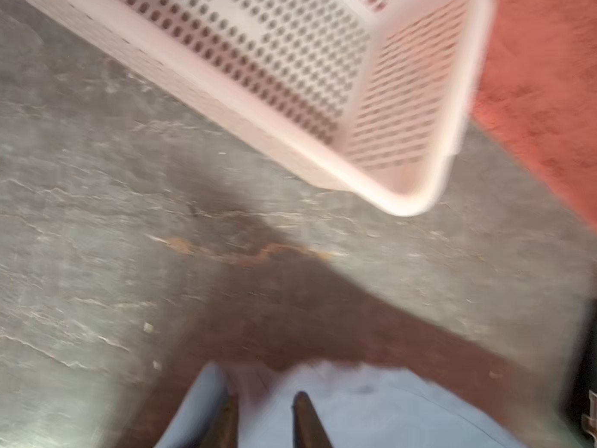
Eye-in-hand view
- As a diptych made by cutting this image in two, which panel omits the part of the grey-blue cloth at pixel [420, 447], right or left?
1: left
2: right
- 1
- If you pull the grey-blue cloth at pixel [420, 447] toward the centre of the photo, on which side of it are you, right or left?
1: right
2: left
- 2
